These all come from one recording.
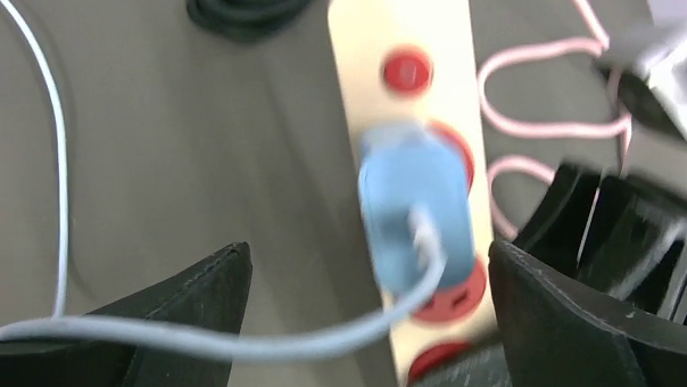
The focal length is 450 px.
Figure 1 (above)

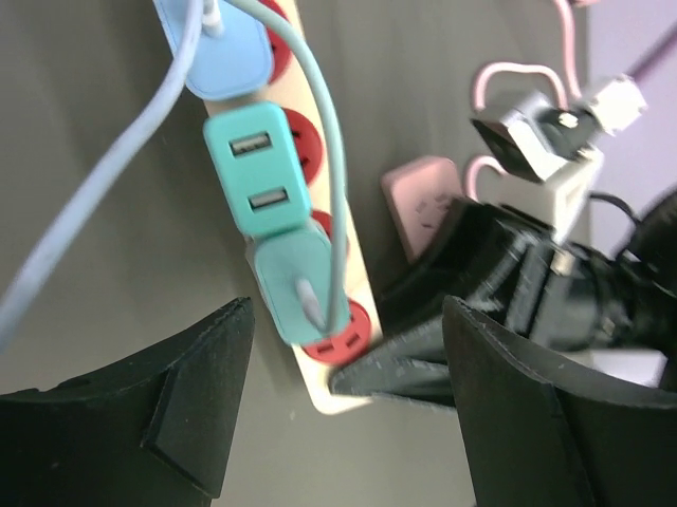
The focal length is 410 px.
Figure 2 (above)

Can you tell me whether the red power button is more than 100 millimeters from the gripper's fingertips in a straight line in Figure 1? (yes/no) no
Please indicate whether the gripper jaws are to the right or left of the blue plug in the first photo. left
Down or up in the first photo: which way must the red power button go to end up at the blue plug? down
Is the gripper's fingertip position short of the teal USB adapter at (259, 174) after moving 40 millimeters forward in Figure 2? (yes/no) no
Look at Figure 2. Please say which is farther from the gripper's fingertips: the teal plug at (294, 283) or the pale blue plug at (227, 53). the pale blue plug
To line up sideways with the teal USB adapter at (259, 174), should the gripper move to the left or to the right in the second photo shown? left
